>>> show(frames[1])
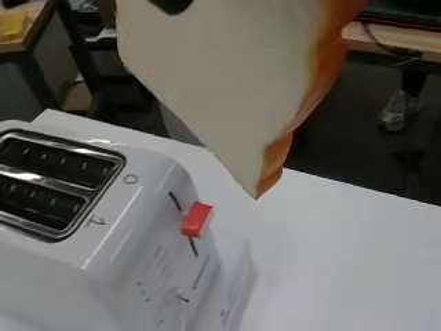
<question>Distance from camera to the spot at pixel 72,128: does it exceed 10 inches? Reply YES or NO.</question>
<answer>YES.</answer>
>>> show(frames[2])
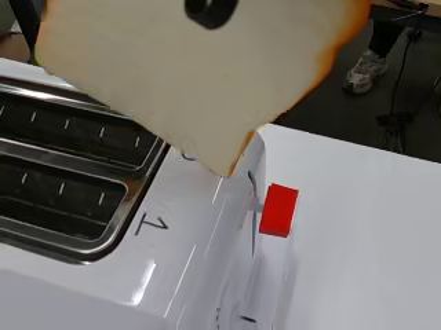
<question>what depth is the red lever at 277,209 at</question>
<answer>10.4 inches.</answer>
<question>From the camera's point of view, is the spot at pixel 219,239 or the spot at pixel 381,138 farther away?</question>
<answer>The spot at pixel 381,138.</answer>
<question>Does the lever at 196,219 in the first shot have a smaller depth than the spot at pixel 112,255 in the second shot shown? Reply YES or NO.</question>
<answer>NO.</answer>
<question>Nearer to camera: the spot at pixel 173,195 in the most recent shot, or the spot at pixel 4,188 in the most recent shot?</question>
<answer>The spot at pixel 173,195 in the most recent shot.</answer>
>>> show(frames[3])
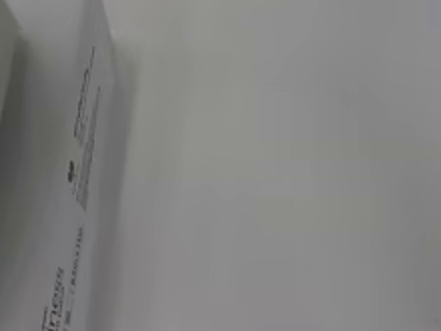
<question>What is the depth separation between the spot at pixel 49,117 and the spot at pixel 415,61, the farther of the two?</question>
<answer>3.1 inches.</answer>
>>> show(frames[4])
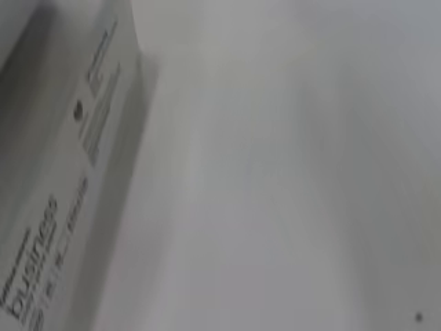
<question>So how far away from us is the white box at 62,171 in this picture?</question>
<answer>6.1 inches.</answer>
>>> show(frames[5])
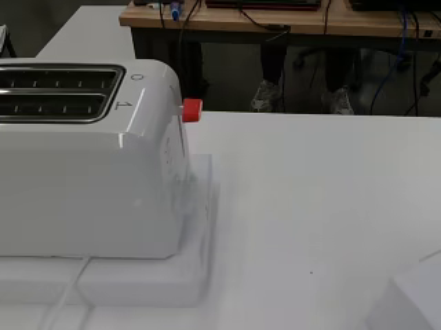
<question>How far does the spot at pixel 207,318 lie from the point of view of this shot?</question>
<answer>19.5 inches.</answer>
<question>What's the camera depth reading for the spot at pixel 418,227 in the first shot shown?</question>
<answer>22.7 inches.</answer>
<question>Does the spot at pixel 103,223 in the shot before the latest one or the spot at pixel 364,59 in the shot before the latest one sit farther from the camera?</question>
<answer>The spot at pixel 364,59 in the shot before the latest one.</answer>
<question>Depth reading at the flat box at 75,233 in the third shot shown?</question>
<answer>9.5 inches.</answer>
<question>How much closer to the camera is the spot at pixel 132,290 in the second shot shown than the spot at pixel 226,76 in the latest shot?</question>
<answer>89.5 inches.</answer>
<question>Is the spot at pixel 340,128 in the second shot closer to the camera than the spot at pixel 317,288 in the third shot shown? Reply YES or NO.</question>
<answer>NO.</answer>
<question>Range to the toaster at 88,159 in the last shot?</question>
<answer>15.3 inches.</answer>
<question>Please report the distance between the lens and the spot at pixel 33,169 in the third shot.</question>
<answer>8.8 inches.</answer>
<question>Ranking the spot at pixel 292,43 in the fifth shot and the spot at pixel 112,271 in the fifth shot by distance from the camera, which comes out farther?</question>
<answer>The spot at pixel 292,43 in the fifth shot.</answer>
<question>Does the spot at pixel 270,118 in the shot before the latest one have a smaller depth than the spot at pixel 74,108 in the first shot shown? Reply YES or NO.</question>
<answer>YES.</answer>
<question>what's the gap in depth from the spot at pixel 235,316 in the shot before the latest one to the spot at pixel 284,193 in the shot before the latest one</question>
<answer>1.4 inches.</answer>
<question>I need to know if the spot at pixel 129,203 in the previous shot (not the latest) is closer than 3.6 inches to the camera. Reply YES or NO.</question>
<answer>NO.</answer>
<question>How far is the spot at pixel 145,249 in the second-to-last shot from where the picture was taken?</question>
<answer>7.4 inches.</answer>
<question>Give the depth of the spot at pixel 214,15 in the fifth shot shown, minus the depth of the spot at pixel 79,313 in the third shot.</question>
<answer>40.6 inches.</answer>
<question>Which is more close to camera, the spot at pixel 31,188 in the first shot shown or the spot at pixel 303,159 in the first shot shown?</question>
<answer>The spot at pixel 31,188 in the first shot shown.</answer>
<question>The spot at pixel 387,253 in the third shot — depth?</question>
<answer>10.6 inches.</answer>
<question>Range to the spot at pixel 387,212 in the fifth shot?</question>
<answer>23.8 inches.</answer>
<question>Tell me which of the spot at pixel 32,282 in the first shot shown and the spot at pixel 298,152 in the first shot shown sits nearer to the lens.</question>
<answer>The spot at pixel 32,282 in the first shot shown.</answer>
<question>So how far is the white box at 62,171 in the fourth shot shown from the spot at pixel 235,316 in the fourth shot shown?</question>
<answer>3.5 inches.</answer>
